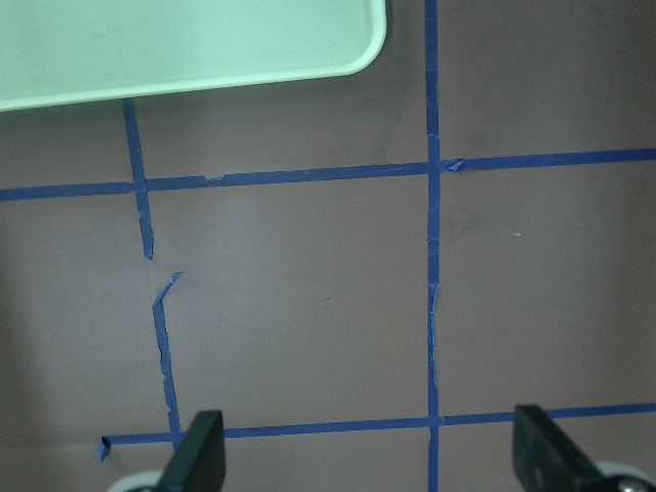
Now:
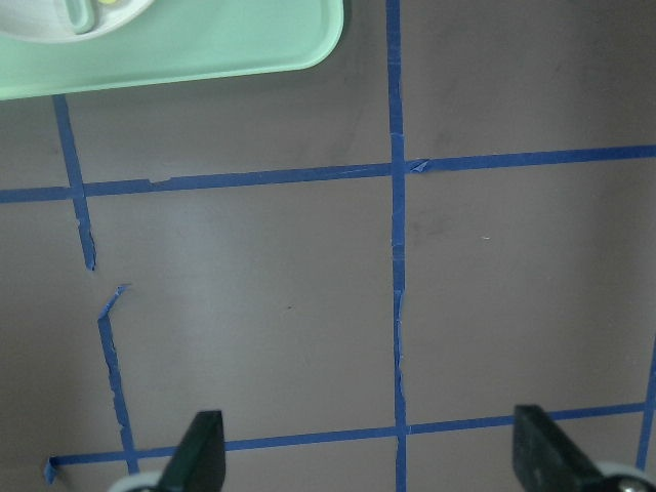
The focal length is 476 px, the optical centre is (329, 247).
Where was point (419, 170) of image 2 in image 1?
[454, 169]
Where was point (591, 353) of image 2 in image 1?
[621, 349]
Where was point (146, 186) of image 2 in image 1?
[201, 182]
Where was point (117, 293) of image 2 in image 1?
[171, 281]
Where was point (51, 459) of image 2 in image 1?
[103, 439]
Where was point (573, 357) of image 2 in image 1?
[603, 353]
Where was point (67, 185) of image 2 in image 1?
[131, 180]
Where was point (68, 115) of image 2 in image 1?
[134, 117]
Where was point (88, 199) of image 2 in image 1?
[149, 193]
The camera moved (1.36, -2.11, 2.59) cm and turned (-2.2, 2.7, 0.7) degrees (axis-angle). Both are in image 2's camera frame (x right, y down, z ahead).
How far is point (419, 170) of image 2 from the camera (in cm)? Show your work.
In image 1: (454, 169)
Lens distortion: small
Without the rotation = (454, 169) rotated by (2.2, -2.7, -0.7) degrees = (430, 150)
Shift in y = 150 − 170 = -20 px
Pixels from centre = 150 − 247 = -97 px
Depth = (focal length × move down − pixels from centre × move ahead) ÷ shift = (476 × (-2.11) − (-97) × 2.59) ÷ (-20) = (-1004.36 − (-251.23)) ÷ (-20) = -753.13 ÷ (-20) = 37.7 cm
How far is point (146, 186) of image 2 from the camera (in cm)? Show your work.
In image 1: (201, 182)
Lens distortion: small
Without the rotation = (201, 182) rotated by (2.2, -2.7, -0.7) degrees = (175, 164)
Shift in x = 175 − 146 = 29 px
Pixels from centre = 175 − 329 = -154 px
Depth = (focal length × move right − pixels from centre × move ahead) ÷ shift = (476 × 1.36 − (-154) × 2.59) ÷ 29 = (647.36 − (-398.86)) ÷ 29 = 1046.22 ÷ 29 = 36.1 cm
